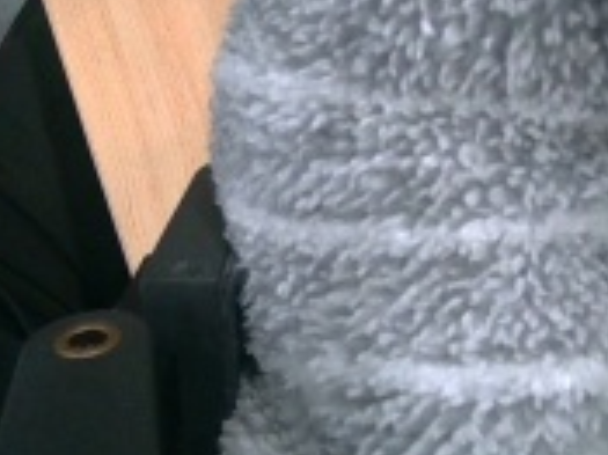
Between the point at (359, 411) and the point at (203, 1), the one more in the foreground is the point at (359, 411).
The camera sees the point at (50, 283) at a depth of 330 mm.
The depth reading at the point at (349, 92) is 68 mm.
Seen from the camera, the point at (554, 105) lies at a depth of 64 mm.
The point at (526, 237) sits 67 mm from the camera.
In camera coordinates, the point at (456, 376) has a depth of 69 mm.
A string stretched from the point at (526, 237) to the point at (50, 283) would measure 292 mm.
